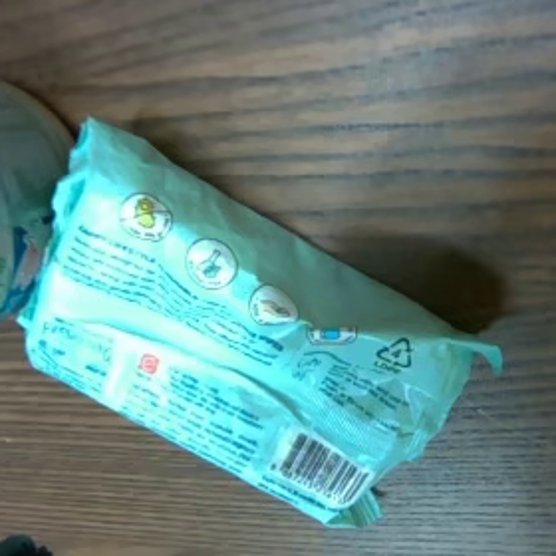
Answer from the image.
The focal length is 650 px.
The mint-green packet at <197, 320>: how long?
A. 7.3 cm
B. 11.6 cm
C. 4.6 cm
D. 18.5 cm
B. 11.6 cm
